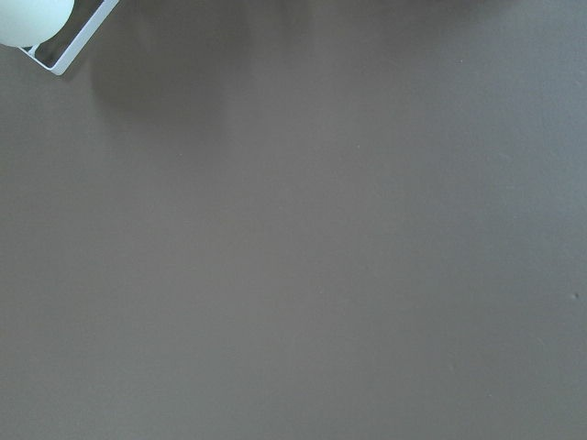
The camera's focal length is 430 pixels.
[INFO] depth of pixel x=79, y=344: 37.0 centimeters
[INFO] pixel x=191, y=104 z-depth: 37.3 centimeters
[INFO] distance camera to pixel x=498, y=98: 37.3 centimeters
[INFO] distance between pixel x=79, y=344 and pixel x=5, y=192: 14.9 centimeters
